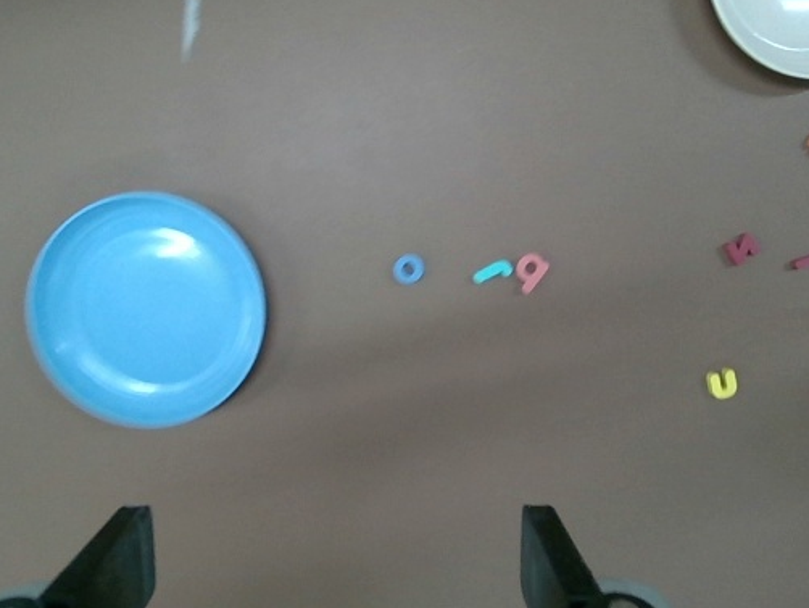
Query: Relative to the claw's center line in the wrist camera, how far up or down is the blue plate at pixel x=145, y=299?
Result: Up 15 millimetres
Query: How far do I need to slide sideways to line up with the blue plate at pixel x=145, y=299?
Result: Left 192 millimetres
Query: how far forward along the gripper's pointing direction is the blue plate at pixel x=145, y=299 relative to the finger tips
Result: Approximately 379 millimetres
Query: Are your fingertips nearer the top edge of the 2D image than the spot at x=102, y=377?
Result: No
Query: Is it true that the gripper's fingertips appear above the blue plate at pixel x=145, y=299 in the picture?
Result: No
